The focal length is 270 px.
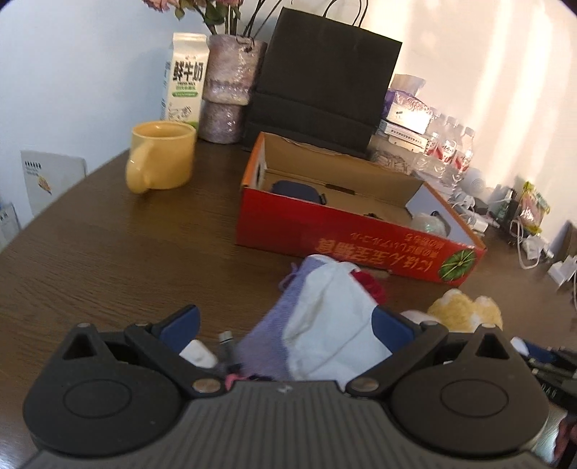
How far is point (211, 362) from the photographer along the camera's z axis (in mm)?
168

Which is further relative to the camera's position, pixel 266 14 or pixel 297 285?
pixel 266 14

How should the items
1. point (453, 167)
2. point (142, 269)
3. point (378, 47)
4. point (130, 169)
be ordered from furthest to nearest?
point (453, 167) → point (378, 47) → point (130, 169) → point (142, 269)

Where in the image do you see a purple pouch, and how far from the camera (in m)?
[267,336], 0.204 m

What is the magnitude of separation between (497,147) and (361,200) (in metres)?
0.556

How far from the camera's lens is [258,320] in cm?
22.1

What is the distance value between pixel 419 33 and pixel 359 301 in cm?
67.6

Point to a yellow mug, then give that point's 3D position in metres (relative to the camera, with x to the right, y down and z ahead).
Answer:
(162, 161), at (-0.164, -0.106, 0.318)

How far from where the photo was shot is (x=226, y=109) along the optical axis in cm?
50.9

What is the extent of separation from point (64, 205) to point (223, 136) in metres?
0.369

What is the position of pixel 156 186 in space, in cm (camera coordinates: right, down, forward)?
(-18.0, -7.6, 33.8)

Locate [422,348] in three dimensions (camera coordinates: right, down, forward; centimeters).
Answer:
(4.4, 3.5, 7.4)

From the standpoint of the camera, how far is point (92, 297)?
18.5cm

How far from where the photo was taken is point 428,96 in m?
0.547

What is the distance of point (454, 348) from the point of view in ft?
0.259

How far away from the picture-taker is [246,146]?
55.3 centimetres

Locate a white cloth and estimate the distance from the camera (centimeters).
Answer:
(332, 325), 18.1 centimeters

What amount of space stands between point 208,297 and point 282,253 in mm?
101

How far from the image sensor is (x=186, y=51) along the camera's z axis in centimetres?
38.6

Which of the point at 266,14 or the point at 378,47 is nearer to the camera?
the point at 378,47
